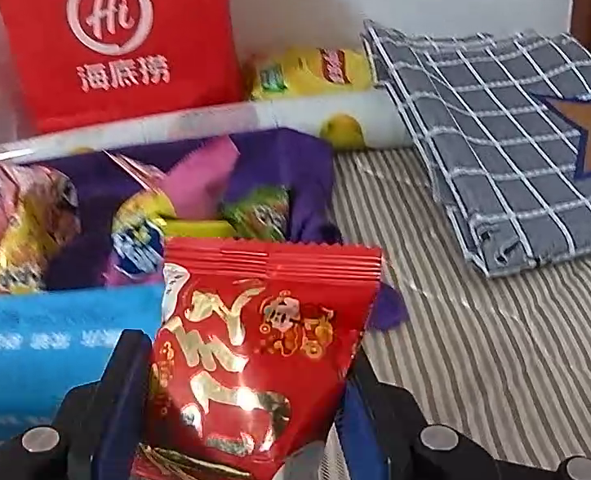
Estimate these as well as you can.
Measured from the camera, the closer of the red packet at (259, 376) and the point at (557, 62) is the red packet at (259, 376).
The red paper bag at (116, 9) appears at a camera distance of 41.1 cm.
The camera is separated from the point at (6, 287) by 29.9 cm.
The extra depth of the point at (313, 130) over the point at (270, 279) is 35.4 cm.
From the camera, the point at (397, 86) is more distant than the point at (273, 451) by 32.7 cm.
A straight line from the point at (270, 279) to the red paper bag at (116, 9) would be 41.3 cm long.
